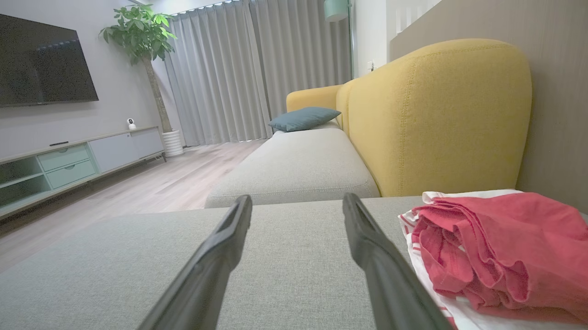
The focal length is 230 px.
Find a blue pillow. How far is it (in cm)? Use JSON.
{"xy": [309, 117], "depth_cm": 174.8}
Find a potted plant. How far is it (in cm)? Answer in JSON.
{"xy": [139, 33], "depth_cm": 274.4}
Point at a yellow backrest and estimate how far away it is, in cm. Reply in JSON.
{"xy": [439, 110], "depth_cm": 49.4}
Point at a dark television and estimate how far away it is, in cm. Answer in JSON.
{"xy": [46, 78], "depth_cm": 190.7}
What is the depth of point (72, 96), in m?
2.128
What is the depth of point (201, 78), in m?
3.713
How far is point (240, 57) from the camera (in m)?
3.532
